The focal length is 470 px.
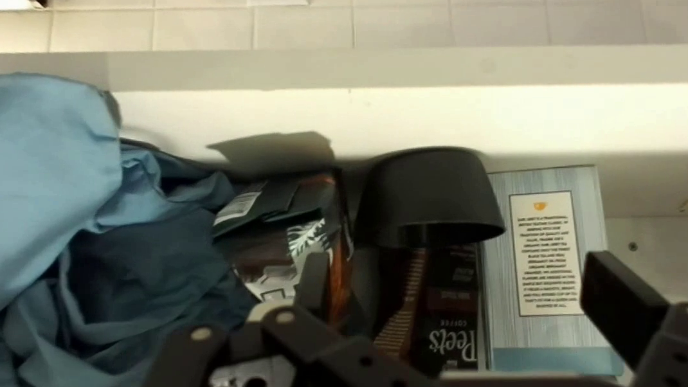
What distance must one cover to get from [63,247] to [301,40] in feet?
1.199

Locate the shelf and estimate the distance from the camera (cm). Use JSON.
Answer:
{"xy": [535, 113], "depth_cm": 22.8}

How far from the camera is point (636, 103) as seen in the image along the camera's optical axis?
219 mm

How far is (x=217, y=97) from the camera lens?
21.3cm

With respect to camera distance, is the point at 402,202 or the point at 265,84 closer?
the point at 265,84

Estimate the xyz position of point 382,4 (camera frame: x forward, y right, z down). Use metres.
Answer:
(0.543, 0.045, -0.215)

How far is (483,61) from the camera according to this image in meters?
0.205

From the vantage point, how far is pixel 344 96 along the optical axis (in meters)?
0.212

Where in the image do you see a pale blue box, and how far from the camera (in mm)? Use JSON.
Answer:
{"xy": [544, 328], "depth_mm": 288}

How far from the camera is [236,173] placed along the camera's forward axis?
31.2 centimetres

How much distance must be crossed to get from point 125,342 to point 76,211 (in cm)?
8.8

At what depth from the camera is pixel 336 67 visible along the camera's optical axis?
207mm

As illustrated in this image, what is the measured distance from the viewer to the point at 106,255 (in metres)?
0.282

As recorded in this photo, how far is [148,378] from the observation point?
9.4 centimetres

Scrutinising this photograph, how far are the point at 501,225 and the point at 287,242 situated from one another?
0.401 feet

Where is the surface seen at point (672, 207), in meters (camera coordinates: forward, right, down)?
(0.425, 0.308, 0.013)

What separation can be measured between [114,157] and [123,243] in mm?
86

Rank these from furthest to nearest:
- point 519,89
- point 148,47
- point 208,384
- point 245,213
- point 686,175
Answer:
point 148,47
point 686,175
point 245,213
point 519,89
point 208,384

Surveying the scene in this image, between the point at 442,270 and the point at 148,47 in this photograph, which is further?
the point at 148,47
